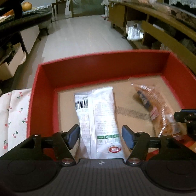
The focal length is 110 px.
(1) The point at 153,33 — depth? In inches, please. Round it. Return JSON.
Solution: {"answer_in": 19}
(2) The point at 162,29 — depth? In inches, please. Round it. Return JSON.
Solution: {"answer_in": 17}
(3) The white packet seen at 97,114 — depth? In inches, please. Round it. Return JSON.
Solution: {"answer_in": 7}
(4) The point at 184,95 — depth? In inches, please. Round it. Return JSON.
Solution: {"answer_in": 8}
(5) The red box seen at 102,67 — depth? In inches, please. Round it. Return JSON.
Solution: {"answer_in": 8}
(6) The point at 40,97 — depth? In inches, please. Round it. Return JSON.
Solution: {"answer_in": 6}
